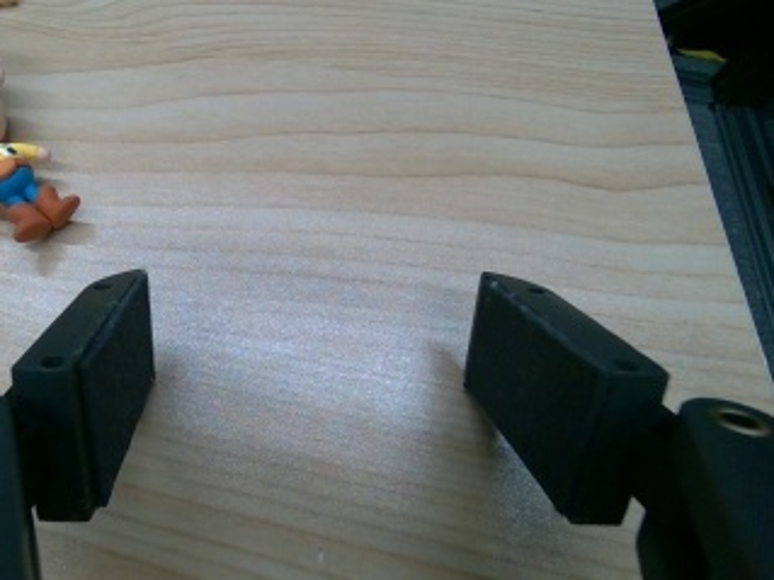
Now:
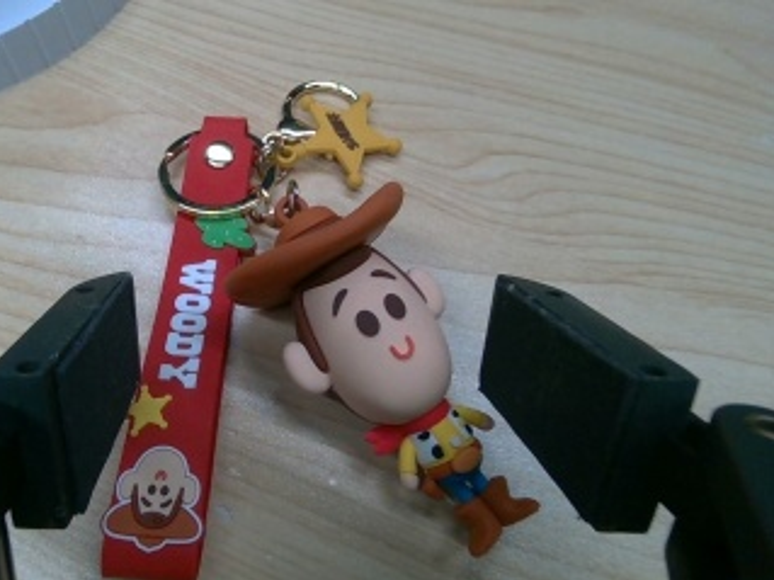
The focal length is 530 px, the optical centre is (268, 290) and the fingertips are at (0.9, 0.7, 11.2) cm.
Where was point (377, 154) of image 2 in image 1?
out of view
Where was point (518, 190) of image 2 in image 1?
[120, 12]
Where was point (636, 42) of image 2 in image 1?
out of view
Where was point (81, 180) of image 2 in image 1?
out of view
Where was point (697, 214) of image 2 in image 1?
[268, 5]
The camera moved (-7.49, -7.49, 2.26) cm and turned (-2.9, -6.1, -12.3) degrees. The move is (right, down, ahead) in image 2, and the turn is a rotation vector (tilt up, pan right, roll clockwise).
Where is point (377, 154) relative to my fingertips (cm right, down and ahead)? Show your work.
Same point in image 1: out of view, so can't triangulate
Depth: about 14.4 cm
Right of the camera = (x - centre x) * depth / focal length = (377 - 268) * 14.4 / 530 = 3.0 cm
Down from the camera = (y - centre y) * depth / focal length = (154 - 290) * 14.4 / 530 = -3.7 cm
From the fingertips = (right, down, depth) - fingertips = (3.0, -3.7, 14.4) - (0.9, 0.7, 11.2) = (2.1, -4.4, 3.2) cm
Between the fingers? no
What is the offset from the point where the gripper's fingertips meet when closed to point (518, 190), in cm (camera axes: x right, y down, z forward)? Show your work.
Same point in image 1: (120, 12)
Lens distortion: small
Without the rotation = (120, 12) rotated by (2.9, 6.1, 12.3) degrees = (241, -37)
Disparity in x = 241 - 518 = -277 px
Pixels from centre = 241 - 268 = -27 px
Depth = (focal length * move right - pixels from centre * move ahead) / disparity = (530 * (-7.49) - (-27) * 2.26) / (-277) = (-3969.7 - (-61.02)) / (-277) = -3908.68 / (-277) = 14.1 cm
Right of the camera = (x - centre x) * depth / focal length = (518 - 268) * 14.1 / 530 = 6.7 cm
Down from the camera = (y - centre y) * depth / focal length = (190 - 290) * 14.1 / 530 = -2.7 cm
From the fingertips = (right, down, depth) - fingertips = (6.7, -2.7, 14.1) - (0.9, 0.7, 11.2) = (5.8, -3.4, 2.9) cm
Between the fingers? no
